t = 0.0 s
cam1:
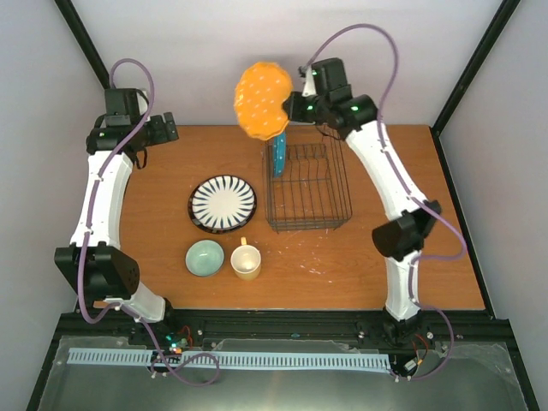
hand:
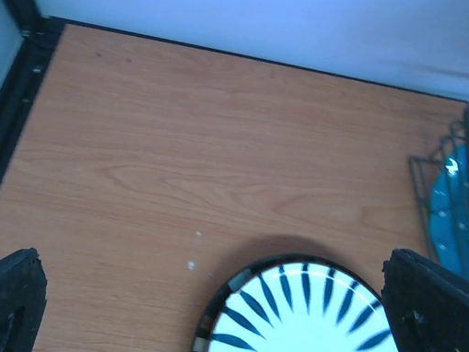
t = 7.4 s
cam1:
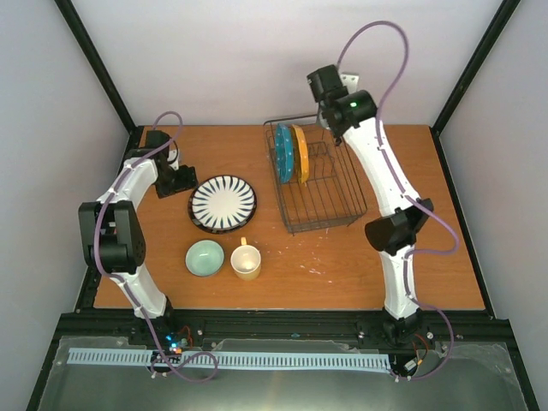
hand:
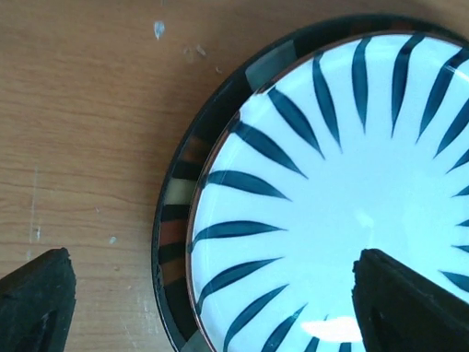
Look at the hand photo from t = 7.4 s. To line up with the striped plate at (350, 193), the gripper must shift right.
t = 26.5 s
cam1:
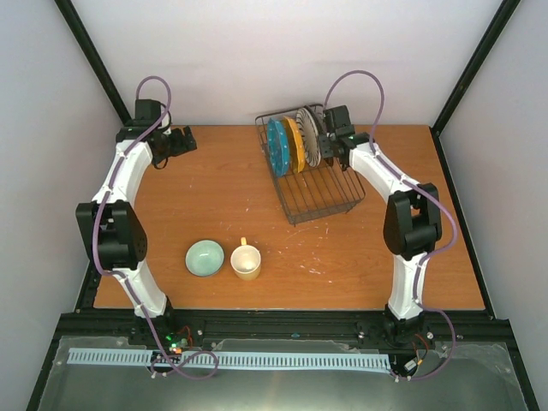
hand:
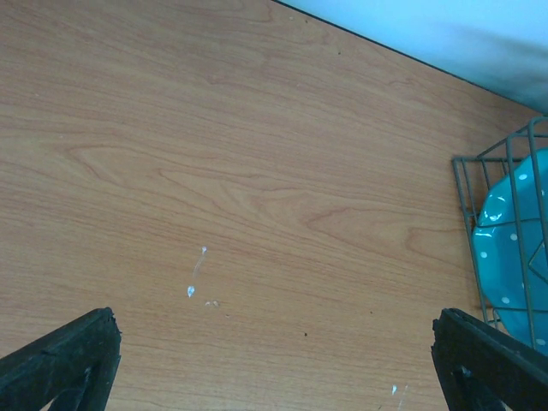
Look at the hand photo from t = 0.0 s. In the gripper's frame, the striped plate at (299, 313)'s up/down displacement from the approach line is 23.8 cm down.
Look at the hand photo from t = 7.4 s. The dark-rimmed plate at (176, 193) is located 6.6 cm from the end effector's fingertips.
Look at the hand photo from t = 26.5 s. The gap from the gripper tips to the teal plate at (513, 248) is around 32.4 cm.
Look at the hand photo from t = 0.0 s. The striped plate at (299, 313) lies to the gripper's right.
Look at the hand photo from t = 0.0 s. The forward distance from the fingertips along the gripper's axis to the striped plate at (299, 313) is 18.3 cm.
